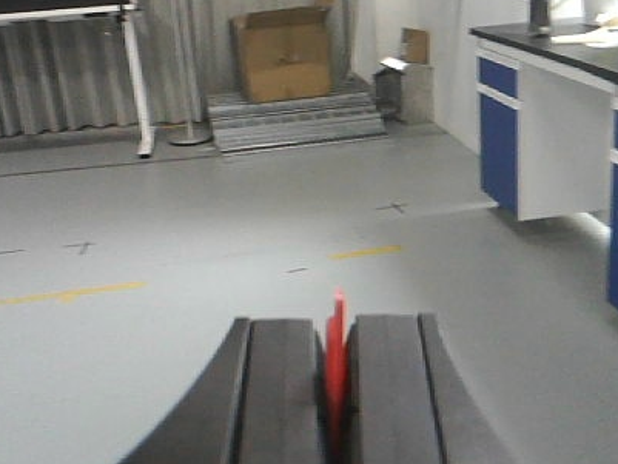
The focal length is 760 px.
**Question:** Work out whether the spot at (290,441) or the spot at (196,210) is the more distant one.
**Answer:** Of the two, the spot at (290,441) and the spot at (196,210), the farther is the spot at (196,210).

**Question:** What is the Euclidean distance between the spot at (544,107) and the spot at (196,210)?
**Answer:** The direct distance between the spot at (544,107) and the spot at (196,210) works out to 1.53 m.

**Question:** is the spot at (148,171) more distant from the lens than the spot at (606,25)
True or false?
**Answer:** true

**Question:** Depth check: which is nearer the camera, the spot at (594,56) or the spot at (544,107)?
**Answer:** In the depth comparison of the spot at (594,56) and the spot at (544,107), the closer one is the spot at (594,56).

